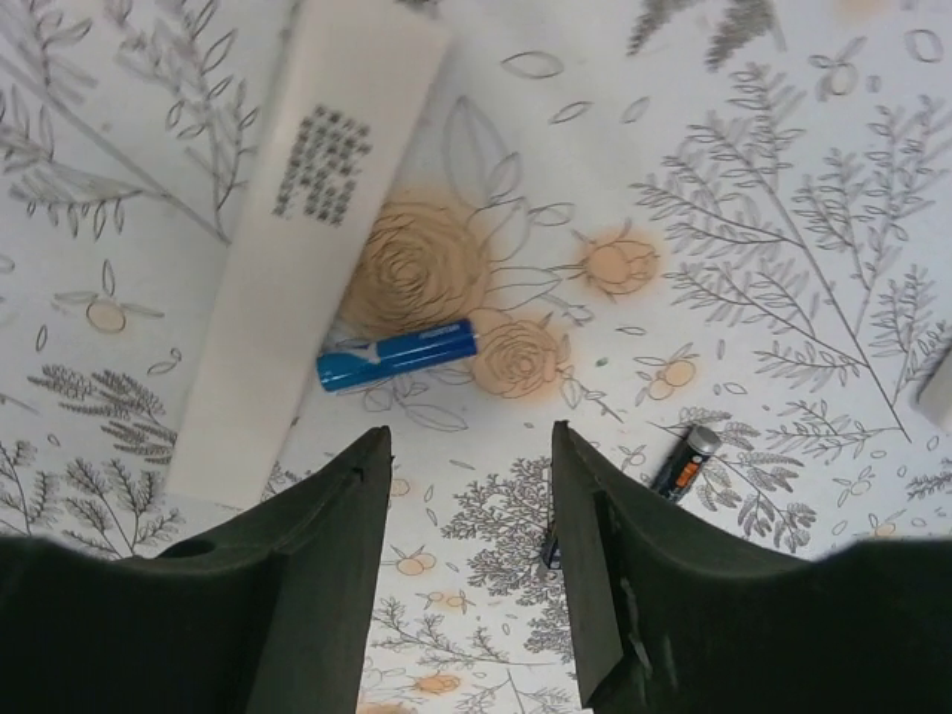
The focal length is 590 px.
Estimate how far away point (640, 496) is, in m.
0.096
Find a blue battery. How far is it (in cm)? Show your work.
Location: (365, 363)
Edges: (317, 372), (474, 338)
Span in pixels = sqrt((474 - 317)**2 + (372 - 338)**2) = 161 px
Real span ~ 4.3 cm
Distance = focal length * real span / span in pixels = 590 * 4.3 / 161 = 15.8 cm
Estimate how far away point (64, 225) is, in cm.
13.3
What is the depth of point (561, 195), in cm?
14.2
